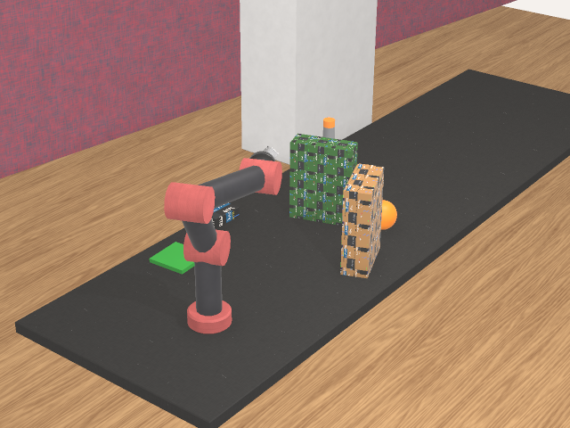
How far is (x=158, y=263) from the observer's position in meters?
2.553

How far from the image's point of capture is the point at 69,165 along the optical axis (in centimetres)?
490.0

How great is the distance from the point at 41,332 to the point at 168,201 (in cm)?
46.4

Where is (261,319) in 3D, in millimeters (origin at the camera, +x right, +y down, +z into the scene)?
(-51, 229, 2354)

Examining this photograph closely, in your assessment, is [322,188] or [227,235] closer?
[227,235]

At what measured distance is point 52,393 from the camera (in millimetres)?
3416

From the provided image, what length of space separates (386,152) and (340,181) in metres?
0.483

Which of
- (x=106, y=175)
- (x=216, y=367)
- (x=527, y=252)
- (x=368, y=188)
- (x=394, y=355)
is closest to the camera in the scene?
(x=216, y=367)

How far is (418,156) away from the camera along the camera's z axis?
3103mm

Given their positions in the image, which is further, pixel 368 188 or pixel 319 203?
pixel 319 203

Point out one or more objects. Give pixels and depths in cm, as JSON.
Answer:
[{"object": "tile", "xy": [173, 259], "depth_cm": 256.3}]

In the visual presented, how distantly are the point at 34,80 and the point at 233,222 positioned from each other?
7.488 ft

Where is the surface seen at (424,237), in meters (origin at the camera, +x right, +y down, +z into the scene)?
(0.344, 0.058, 2.681)

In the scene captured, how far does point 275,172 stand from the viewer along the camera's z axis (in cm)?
232.2

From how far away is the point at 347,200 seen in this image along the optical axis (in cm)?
242.8

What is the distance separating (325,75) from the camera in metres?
4.880

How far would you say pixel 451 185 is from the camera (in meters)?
2.936

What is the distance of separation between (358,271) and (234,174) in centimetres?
43.5
